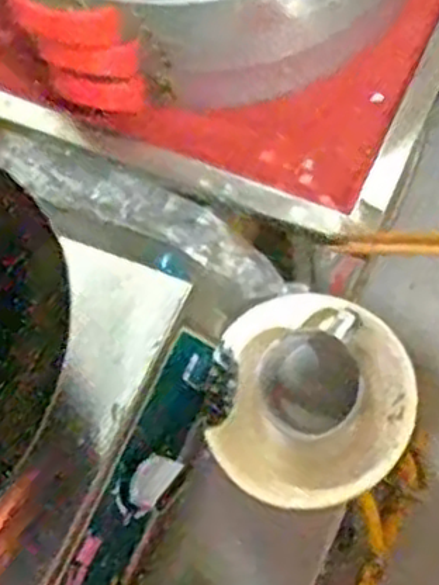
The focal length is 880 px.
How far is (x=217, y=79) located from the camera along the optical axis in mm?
799

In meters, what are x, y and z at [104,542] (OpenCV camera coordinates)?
(-0.084, 0.185, 0.689)

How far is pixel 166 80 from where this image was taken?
79.5 centimetres

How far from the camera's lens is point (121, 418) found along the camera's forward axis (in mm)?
704

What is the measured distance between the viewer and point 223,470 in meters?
0.72

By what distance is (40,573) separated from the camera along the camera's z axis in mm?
676

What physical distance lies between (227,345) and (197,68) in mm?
251

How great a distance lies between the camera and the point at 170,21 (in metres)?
0.77

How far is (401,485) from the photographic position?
114.4 cm

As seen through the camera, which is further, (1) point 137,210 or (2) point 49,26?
(1) point 137,210

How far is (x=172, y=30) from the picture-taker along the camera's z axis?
2.525ft

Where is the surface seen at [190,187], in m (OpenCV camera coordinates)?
(-0.026, -0.096, 0.809)

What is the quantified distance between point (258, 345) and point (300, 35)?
0.913ft

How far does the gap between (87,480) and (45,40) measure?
35.3cm

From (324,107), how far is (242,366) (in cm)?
24.9

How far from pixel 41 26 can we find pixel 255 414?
36.2 centimetres

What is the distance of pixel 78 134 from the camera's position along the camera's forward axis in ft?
2.77

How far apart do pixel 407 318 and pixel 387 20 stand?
677 mm

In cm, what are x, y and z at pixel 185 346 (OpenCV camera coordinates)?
(-2.7, 4.3, 73.4)
